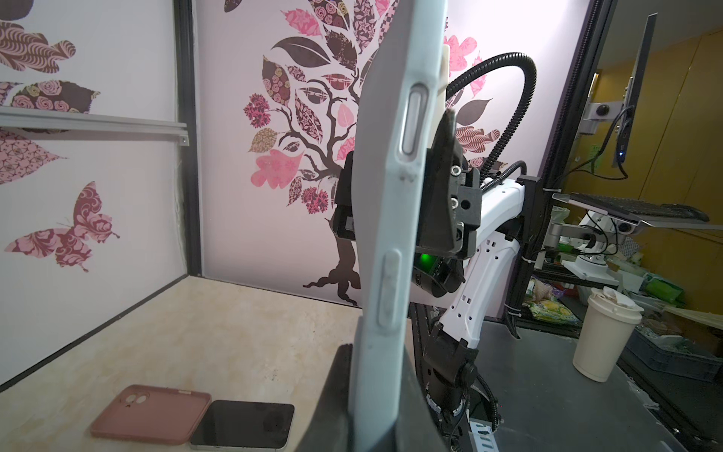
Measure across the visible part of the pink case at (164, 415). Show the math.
Physical size ~ 15.5 cm
Edge pixels: (104, 409), (200, 419)
Size in the image = sqrt((200 - 104)**2 + (419 - 409)**2) = 97 px
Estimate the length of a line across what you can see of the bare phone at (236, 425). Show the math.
Physical size ~ 14.5 cm
Edge pixels: (199, 424), (290, 428)
Size in the image = sqrt((290 - 199)**2 + (428 - 424)**2) = 91 px
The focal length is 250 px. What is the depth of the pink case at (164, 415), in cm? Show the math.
Distance from the camera = focal length * physical size / size in the image = 250 * 15.5 / 97 = 39.9 cm
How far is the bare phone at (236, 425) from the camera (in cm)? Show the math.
Distance from the camera = focal length * physical size / size in the image = 250 * 14.5 / 91 = 39.8 cm
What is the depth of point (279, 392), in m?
0.478
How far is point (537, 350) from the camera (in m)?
0.671
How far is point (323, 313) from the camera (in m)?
0.710
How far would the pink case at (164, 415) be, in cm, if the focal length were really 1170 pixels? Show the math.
Distance from the camera = focal length * physical size / size in the image = 1170 * 15.5 / 97 = 187.0 cm
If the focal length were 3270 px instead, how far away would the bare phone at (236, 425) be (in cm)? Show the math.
Distance from the camera = focal length * physical size / size in the image = 3270 * 14.5 / 91 = 521.0 cm
